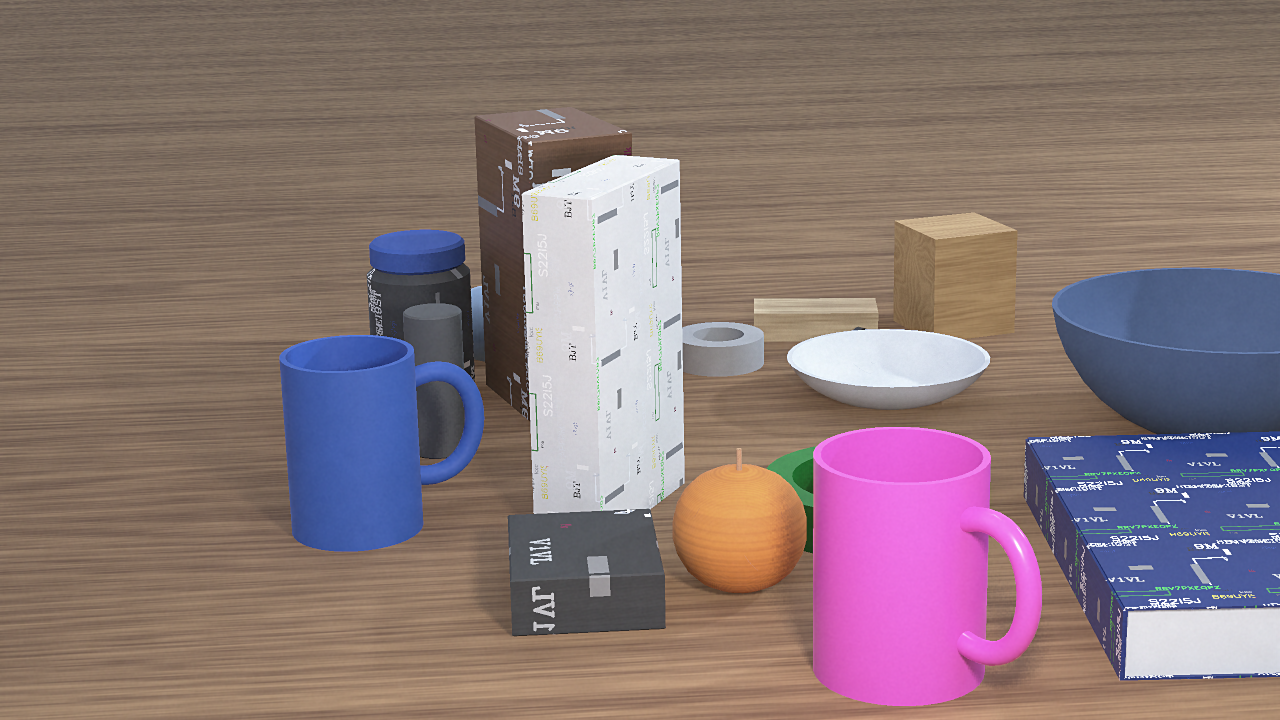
<question>I want to know how far the mug seen at [910, 567] is from the camera. (in centimeters)</question>
<answer>84.6 cm</answer>
<question>Need depth of the box seen at [605, 336] from the camera. (in centimeters)</question>
<answer>101.5 cm</answer>
<question>I'd like the distance from the camera to pixel [554, 295]. (in centimeters)</question>
<answer>100.9 cm</answer>
<question>The box seen at [605, 336] and the mug seen at [910, 567]: distance (centimeters)?</question>
<answer>23.0 cm</answer>
<question>Quick one: depth of pixel [739, 311] (centimeters)?</question>
<answer>144.8 cm</answer>
<question>Tell me the distance from the viewpoint to pixel [399, 576]. (in centimeters)</question>
<answer>100.7 cm</answer>
<question>How far away from the viewer does pixel [778, 566] sit (centimeters)?</question>
<answer>95.8 cm</answer>
<question>Which one is closer up, pixel [515, 126] or pixel [250, 255]?</question>
<answer>pixel [515, 126]</answer>
